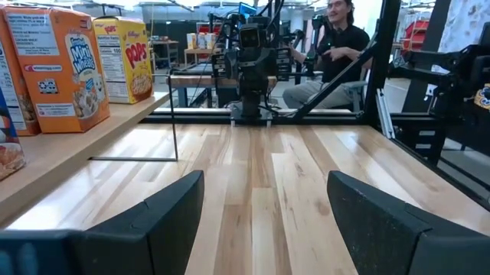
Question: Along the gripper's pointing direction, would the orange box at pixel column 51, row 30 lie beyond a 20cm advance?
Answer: No.

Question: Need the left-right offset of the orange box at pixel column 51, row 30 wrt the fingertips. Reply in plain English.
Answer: The sideways correction needed to align the end effector with the orange box at pixel column 51, row 30 is 19.1cm to the left.

